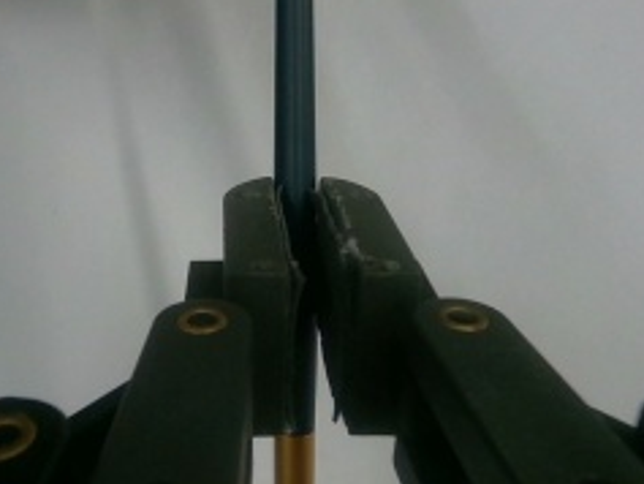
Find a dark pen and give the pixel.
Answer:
(297, 85)

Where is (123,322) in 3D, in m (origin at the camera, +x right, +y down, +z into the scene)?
(-0.063, 0.025, 0.180)

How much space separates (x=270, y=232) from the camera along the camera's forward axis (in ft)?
0.31

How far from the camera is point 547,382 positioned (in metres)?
0.07

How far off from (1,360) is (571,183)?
0.21m

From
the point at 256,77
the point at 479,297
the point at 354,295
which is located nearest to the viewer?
the point at 354,295

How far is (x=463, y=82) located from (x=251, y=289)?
0.620 ft

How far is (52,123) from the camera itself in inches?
8.14

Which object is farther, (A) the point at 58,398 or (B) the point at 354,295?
(A) the point at 58,398

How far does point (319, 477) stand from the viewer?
16.9 centimetres

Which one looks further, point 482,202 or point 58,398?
point 482,202

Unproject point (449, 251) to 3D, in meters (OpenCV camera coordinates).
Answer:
(0.043, 0.003, 0.209)

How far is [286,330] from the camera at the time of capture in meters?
0.08

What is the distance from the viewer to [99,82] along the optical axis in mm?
218

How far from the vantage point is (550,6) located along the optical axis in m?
0.27

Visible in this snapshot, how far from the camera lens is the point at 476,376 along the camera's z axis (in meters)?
0.07

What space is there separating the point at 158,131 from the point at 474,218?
11.8 cm

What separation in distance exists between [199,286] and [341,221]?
0.083ft
